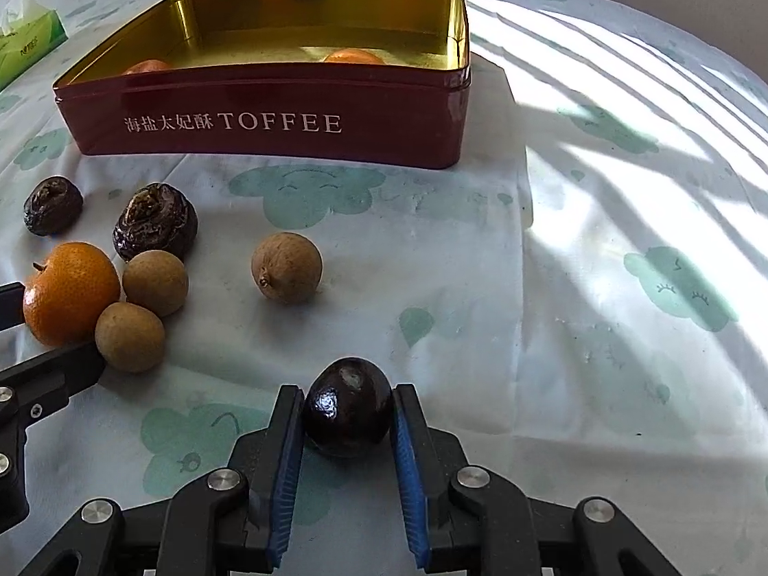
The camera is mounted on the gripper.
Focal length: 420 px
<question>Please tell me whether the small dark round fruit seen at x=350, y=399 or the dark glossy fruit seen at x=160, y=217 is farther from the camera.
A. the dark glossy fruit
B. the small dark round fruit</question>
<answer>A. the dark glossy fruit</answer>
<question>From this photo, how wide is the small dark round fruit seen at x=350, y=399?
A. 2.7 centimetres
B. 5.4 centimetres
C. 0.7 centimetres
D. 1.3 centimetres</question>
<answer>A. 2.7 centimetres</answer>
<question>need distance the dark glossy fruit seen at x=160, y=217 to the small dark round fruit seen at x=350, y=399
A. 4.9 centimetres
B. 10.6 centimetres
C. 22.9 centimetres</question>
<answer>B. 10.6 centimetres</answer>
